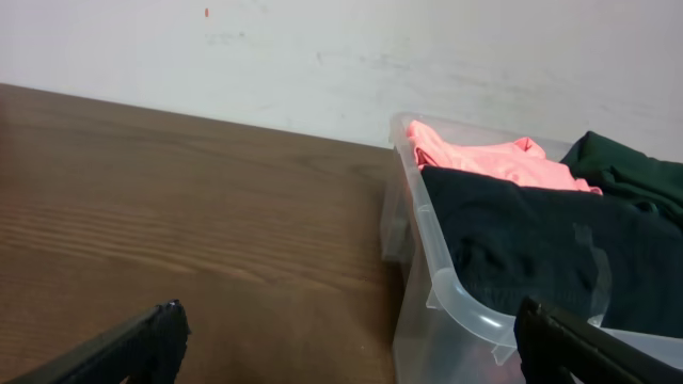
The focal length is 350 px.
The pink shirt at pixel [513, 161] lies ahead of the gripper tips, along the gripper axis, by 22.9 centimeters.
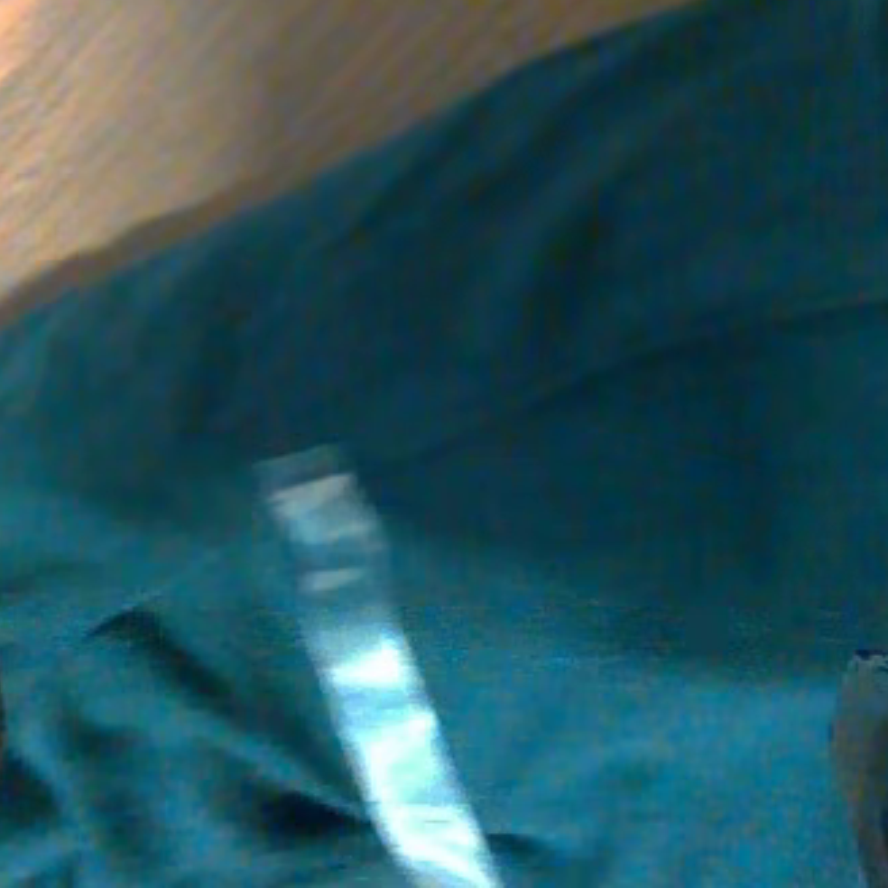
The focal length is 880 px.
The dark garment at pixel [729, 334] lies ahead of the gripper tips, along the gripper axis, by 2.7 centimeters.
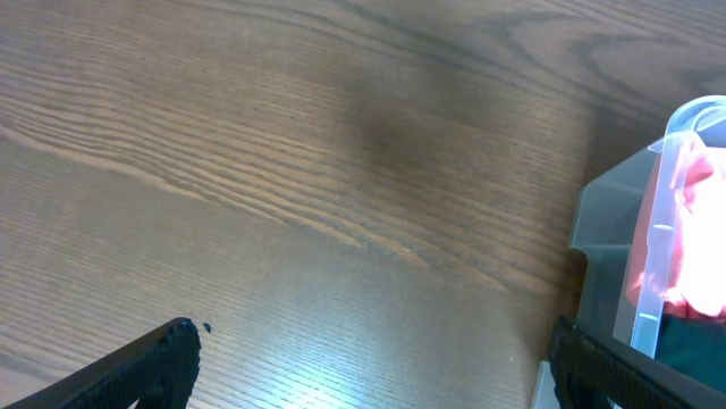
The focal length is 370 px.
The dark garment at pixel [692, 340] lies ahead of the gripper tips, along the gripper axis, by 7.2 centimeters.
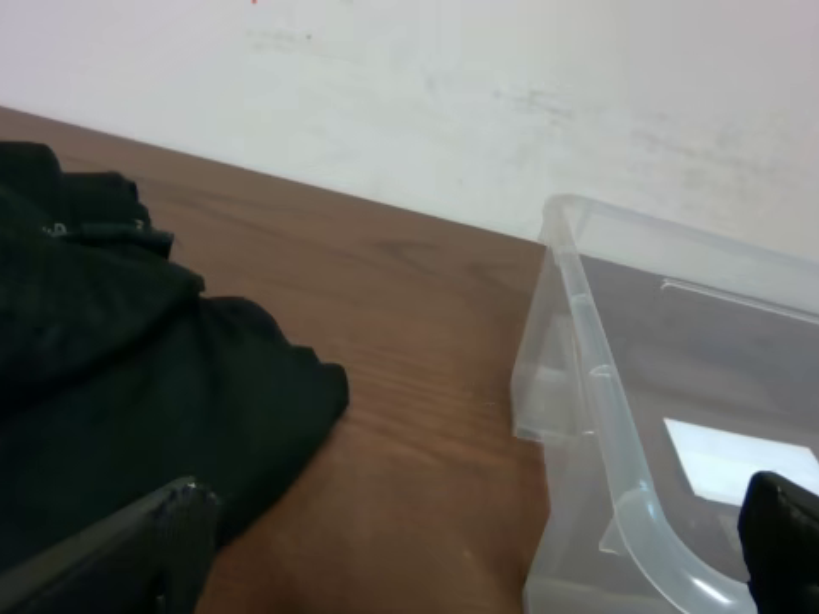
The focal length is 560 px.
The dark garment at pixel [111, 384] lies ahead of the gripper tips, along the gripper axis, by 13.5 centimeters.
